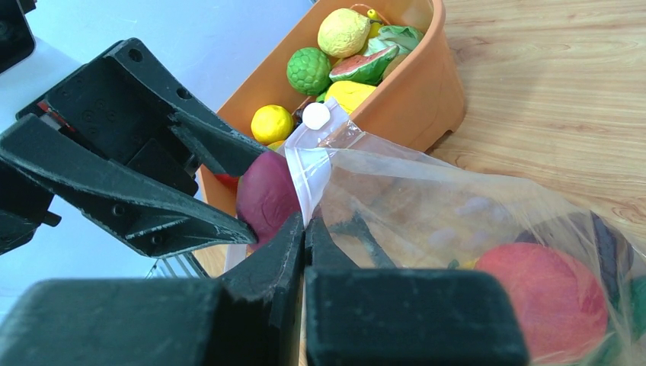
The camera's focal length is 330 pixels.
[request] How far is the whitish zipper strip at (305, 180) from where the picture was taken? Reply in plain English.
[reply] From the lens, the whitish zipper strip at (305, 180) is about 5.8 inches away.
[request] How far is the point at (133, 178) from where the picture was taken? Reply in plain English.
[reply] From the lens, the point at (133, 178) is about 6.5 inches away.
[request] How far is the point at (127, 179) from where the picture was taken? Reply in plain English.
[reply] From the lens, the point at (127, 179) is about 6.4 inches away.
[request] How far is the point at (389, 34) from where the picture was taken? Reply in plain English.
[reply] From the lens, the point at (389, 34) is about 17.4 inches away.
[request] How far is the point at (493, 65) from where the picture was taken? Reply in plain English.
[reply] From the lens, the point at (493, 65) is about 18.5 inches away.
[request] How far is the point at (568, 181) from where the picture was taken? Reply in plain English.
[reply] From the lens, the point at (568, 181) is about 13.5 inches away.
